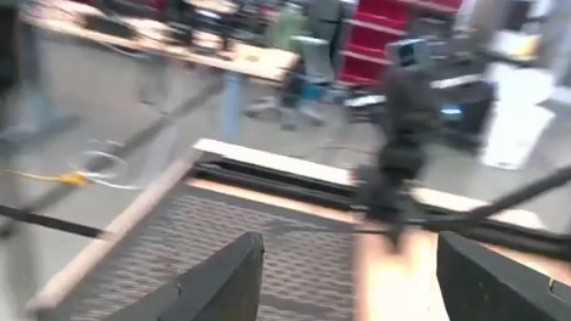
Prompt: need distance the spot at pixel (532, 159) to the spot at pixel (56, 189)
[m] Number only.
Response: 3.95

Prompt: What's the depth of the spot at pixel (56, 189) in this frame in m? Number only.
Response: 2.11

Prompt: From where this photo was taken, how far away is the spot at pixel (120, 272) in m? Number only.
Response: 0.48

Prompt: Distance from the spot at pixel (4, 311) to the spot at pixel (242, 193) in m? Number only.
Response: 1.23

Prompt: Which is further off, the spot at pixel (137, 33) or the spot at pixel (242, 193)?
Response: spot at pixel (137, 33)

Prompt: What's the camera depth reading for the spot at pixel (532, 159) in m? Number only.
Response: 3.69

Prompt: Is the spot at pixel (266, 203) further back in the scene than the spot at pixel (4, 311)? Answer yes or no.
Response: No.

